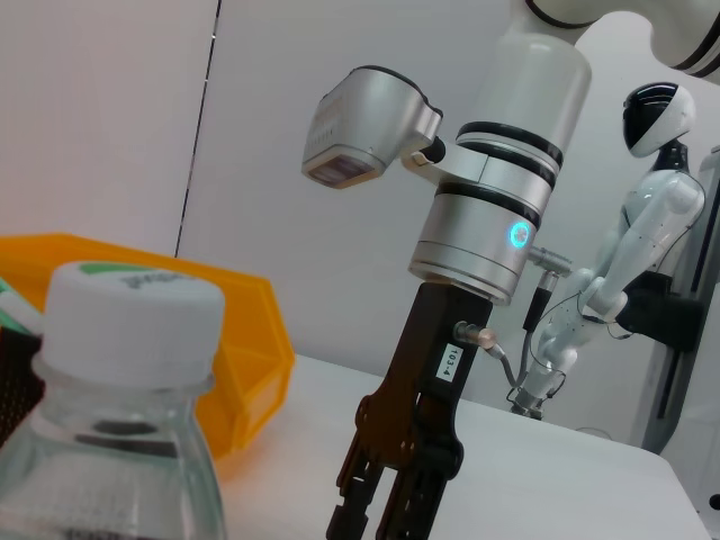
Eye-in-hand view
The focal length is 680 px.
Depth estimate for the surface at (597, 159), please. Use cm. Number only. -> 240.6
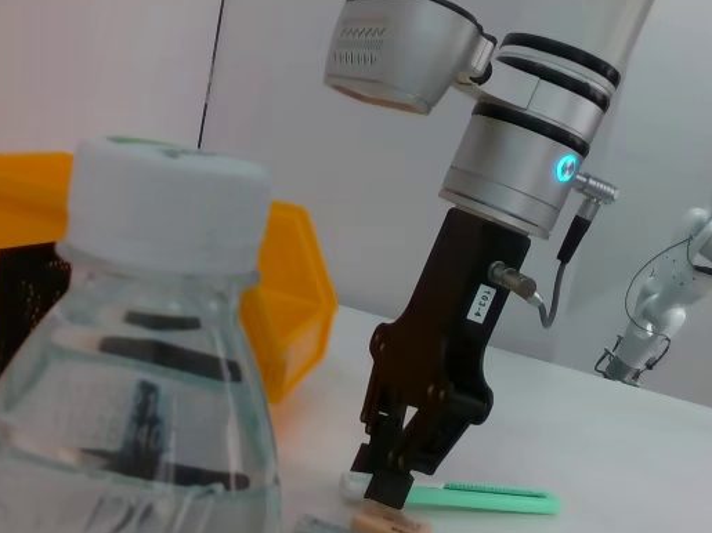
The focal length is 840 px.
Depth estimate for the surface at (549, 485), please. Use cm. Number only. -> 49.5
